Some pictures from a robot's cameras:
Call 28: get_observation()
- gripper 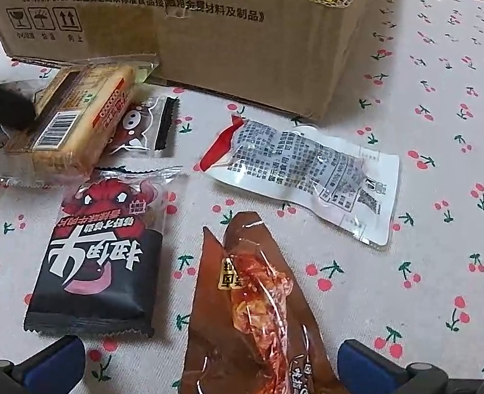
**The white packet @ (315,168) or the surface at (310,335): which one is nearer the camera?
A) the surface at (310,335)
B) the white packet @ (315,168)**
A

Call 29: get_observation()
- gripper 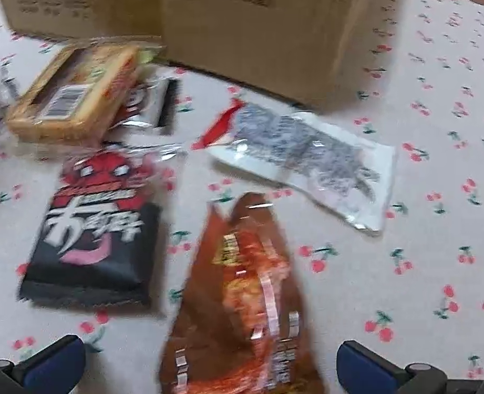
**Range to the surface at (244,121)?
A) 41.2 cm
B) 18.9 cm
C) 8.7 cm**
B

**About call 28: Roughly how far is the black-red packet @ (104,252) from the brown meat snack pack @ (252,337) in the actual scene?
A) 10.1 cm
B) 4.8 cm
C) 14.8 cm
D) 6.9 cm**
D

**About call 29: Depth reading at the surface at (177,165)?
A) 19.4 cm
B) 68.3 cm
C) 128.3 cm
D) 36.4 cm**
A

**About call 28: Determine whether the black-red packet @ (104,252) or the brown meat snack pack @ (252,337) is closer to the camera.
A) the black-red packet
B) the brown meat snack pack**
B

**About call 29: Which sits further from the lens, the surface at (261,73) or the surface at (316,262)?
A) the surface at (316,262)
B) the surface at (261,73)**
B

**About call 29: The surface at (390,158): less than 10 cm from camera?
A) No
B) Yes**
A

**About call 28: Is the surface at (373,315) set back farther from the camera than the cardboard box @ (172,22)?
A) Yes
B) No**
B

